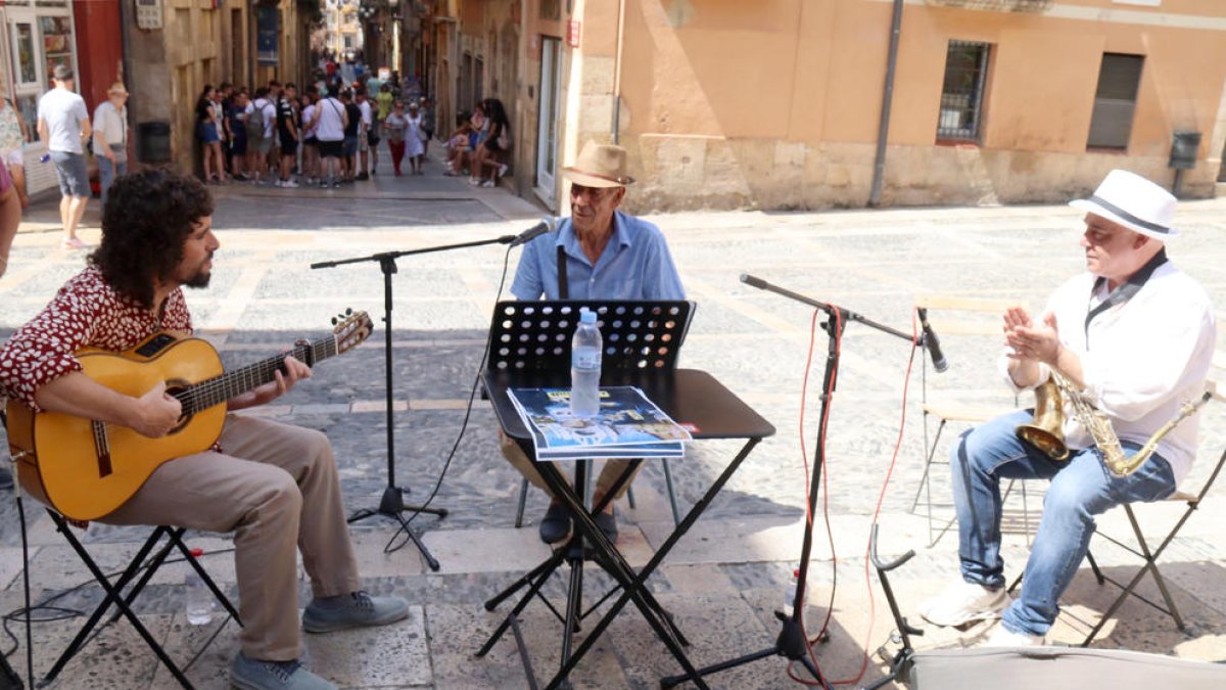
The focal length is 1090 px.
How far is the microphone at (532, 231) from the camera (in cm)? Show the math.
Edge pixels: (511, 243), (558, 223)
Physical size across the view ≈ 18.3 cm
Apparent size = √((558 - 511)² + (243 - 223)²) = 51 px
Distance = focal length × physical size / apparent size = 1090 × 18.3 / 51 = 391.1 cm
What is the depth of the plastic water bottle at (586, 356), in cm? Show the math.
Edge pixels: (587, 307), (583, 418)
Physical size across the view ≈ 33.4 cm
Apparent size = √((587 - 583)² + (418 - 307)²) = 111 px
Distance = focal length × physical size / apparent size = 1090 × 33.4 / 111 = 328.0 cm
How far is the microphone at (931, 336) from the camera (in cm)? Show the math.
Edge pixels: (917, 307), (942, 372)
Physical size across the view ≈ 20.6 cm
Apparent size = √((942 - 917)² + (372 - 307)²) = 70 px
Distance = focal length × physical size / apparent size = 1090 × 20.6 / 70 = 320.8 cm
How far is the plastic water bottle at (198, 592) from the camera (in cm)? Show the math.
Edge pixels: (198, 548), (198, 626)
Physical size across the view ≈ 27.0 cm
Apparent size = 626 - 548 = 78 px
Distance = focal length × physical size / apparent size = 1090 × 27.0 / 78 = 377.3 cm
